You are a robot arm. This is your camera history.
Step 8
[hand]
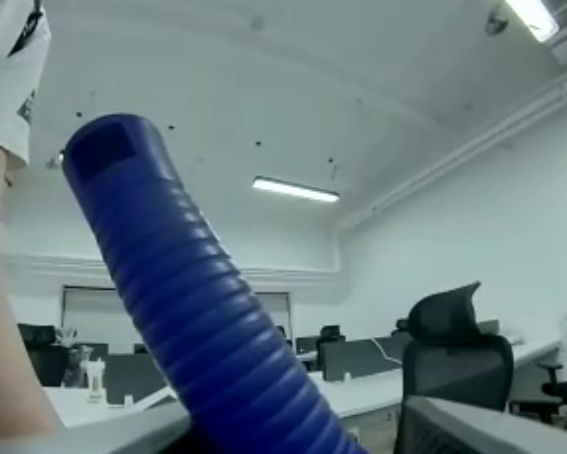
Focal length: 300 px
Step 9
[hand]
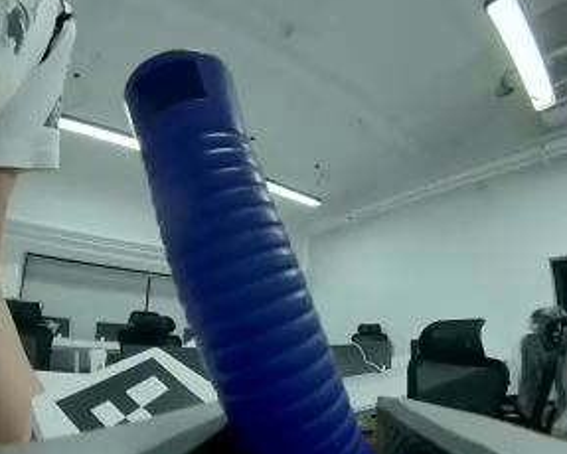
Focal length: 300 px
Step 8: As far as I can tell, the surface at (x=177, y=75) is 2.96 meters from the camera.
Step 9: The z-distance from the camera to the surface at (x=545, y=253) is 2.52 meters.
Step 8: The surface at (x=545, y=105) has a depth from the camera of 2.19 meters.
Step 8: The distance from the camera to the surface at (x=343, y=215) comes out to 5.38 meters.
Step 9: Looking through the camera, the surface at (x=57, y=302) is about 3.83 meters away.
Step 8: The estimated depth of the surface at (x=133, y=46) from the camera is 2.60 meters.
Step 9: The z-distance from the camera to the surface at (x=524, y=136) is 2.76 meters.
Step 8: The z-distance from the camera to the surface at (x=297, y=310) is 5.05 meters.
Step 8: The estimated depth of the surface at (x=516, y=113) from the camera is 2.46 meters.
